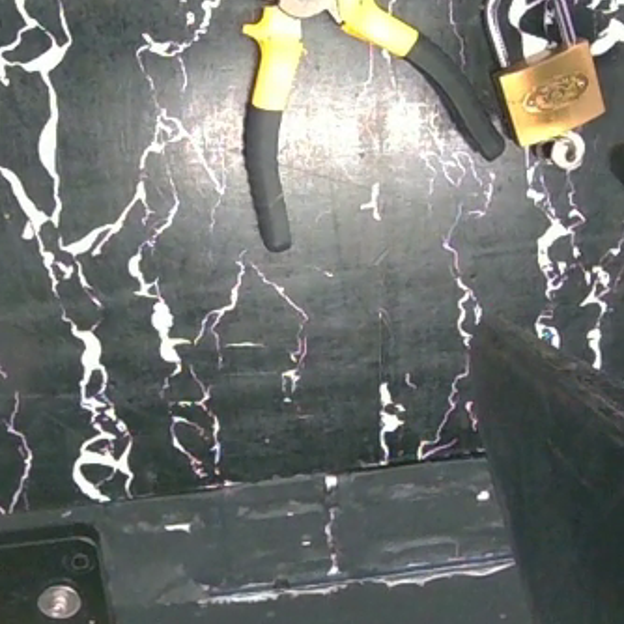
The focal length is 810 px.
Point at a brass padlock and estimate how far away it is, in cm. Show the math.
Location: (548, 86)
Endpoints: (498, 82), (592, 57)
Size in pixels = √((592 − 498)² + (82 − 57)²) = 97 px
Physical size ≈ 3.8 cm
Depth = focal length × physical size / size in pixels = 810 × 3.8 / 97 = 31.7 cm
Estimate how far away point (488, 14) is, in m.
0.308
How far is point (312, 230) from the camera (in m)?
0.335
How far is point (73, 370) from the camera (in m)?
0.349
